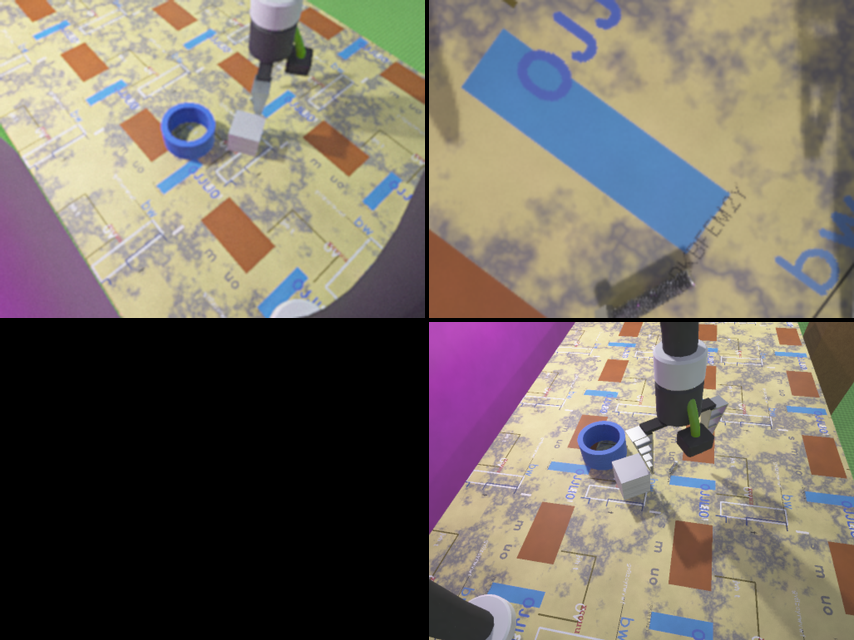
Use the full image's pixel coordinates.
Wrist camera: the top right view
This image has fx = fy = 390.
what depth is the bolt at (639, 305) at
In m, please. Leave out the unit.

0.125

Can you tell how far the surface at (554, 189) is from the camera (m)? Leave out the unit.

0.128

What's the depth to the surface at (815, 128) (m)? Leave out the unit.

0.121

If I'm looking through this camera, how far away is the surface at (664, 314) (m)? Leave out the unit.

0.132

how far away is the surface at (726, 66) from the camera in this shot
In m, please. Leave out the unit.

0.120

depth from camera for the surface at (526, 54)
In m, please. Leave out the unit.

0.123

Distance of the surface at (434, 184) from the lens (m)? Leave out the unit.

0.130

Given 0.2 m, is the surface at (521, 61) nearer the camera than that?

yes

